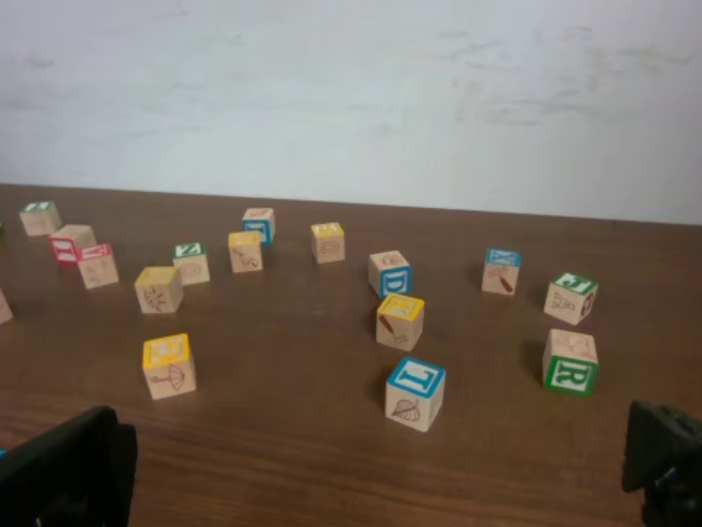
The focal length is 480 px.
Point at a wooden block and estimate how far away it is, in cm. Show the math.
Position in the image: (414, 390)
Edges: (402, 423), (426, 364)
Apparent span = √((426 − 402)² + (423 − 364)²) = 64 px
Real span ≈ 4.2 cm
Depth = focal length × real span ÷ apparent span = 480 × 4.2 ÷ 64 = 31.5 cm
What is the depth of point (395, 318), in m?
0.365
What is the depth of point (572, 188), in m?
0.581
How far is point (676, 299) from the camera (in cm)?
43.7
